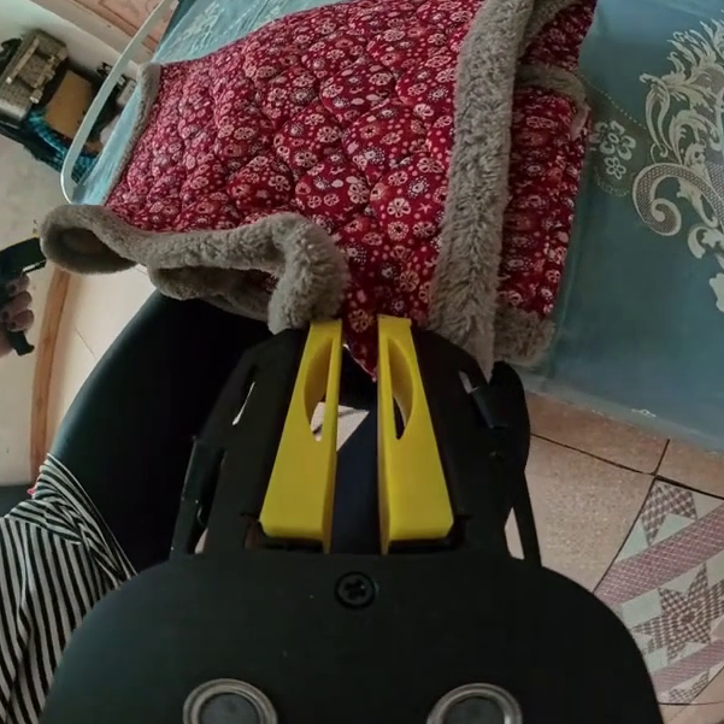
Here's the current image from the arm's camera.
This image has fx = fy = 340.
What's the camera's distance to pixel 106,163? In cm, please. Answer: 72.5 centimetres.
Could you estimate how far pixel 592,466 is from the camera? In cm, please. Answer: 69.4 centimetres.
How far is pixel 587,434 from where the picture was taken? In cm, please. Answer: 70.7 centimetres.
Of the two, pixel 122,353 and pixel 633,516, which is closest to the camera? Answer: Pixel 122,353.
